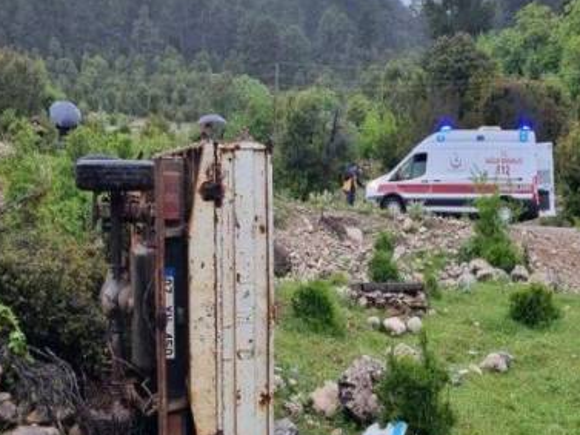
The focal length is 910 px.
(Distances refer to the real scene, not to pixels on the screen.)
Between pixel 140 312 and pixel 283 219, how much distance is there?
40.2ft

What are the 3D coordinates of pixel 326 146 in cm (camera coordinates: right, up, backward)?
(136, 261, -3374)

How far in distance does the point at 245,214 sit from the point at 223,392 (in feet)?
3.15

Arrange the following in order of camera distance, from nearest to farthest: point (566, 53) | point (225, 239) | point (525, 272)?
1. point (225, 239)
2. point (525, 272)
3. point (566, 53)

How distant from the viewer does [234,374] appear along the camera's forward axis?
483 centimetres

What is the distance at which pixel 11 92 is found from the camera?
3222 cm

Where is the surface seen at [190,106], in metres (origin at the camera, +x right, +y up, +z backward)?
(-6.47, 7.15, -58.84)

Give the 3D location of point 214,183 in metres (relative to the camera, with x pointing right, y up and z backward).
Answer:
(-0.40, 0.18, -4.79)

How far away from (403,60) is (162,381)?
210 feet

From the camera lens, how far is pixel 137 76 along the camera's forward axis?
69.6 meters

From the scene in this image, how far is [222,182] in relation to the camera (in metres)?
4.81

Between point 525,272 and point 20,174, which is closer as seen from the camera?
point 20,174

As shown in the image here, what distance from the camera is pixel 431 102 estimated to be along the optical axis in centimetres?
4018

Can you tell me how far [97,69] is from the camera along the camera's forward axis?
69.3 m

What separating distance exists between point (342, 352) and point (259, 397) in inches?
142

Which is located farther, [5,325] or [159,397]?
[5,325]

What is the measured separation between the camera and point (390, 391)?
6.17m

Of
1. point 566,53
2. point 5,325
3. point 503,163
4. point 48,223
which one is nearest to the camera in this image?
point 5,325

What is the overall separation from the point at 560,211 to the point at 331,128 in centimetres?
1054

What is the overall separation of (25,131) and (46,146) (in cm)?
351

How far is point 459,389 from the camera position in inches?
299

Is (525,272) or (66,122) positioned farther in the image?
(525,272)

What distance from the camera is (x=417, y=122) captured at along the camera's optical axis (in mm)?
38414
